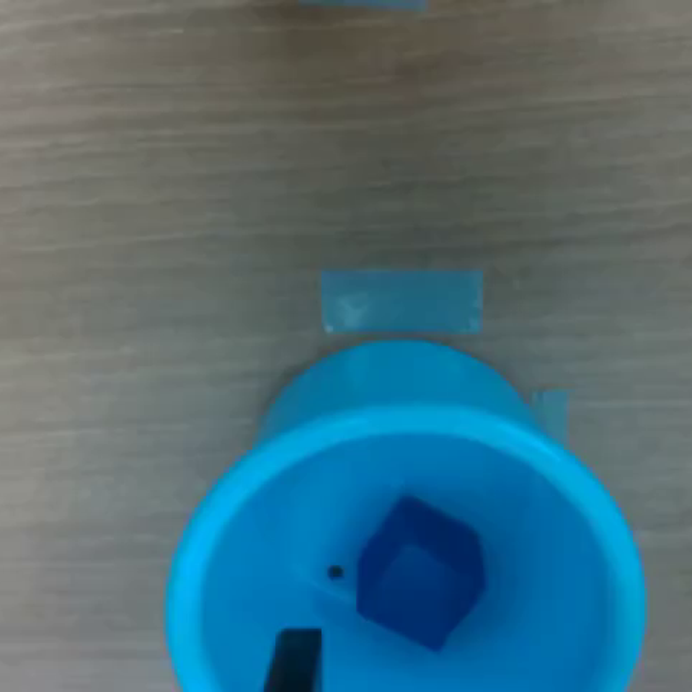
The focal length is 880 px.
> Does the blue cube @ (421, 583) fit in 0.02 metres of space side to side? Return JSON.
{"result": false}
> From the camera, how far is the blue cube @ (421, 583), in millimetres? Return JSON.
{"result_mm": 231}
